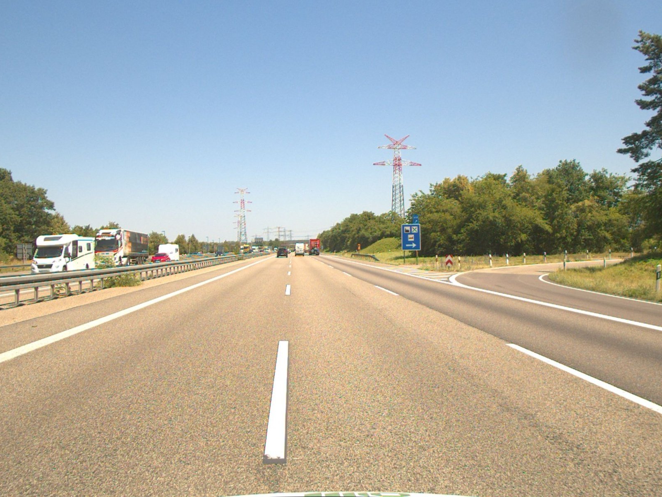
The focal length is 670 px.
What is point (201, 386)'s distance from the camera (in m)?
7.36

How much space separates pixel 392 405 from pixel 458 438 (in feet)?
3.92

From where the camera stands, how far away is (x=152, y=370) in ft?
27.2

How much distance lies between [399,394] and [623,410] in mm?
2194

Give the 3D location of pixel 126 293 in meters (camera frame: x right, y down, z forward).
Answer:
(-6.76, 1.41, 22.03)

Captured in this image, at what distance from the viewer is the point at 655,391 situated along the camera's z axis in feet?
24.2

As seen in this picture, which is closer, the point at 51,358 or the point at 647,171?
the point at 51,358

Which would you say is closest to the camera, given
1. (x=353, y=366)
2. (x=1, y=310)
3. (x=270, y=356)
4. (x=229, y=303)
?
(x=353, y=366)

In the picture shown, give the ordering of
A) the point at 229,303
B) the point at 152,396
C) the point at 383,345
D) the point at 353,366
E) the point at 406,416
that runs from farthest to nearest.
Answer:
the point at 229,303 → the point at 383,345 → the point at 353,366 → the point at 152,396 → the point at 406,416

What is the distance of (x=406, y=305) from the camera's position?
59.6 feet

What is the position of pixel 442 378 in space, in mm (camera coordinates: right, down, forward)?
(1326, 1477, 8014)

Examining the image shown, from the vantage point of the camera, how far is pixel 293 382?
7593 millimetres

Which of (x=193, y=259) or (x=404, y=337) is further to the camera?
(x=193, y=259)

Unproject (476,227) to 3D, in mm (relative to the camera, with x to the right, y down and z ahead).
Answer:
(17226, -2345, 79250)

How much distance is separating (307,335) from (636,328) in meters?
6.75

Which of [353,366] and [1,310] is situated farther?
[1,310]

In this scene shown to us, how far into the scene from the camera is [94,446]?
17.0ft

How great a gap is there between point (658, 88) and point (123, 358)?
151 feet

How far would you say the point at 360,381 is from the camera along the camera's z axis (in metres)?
7.78

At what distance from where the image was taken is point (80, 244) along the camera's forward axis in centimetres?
4706

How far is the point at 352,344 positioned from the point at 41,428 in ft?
19.0

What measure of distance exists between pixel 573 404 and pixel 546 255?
64309 millimetres

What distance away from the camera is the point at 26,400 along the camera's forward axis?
21.7 feet
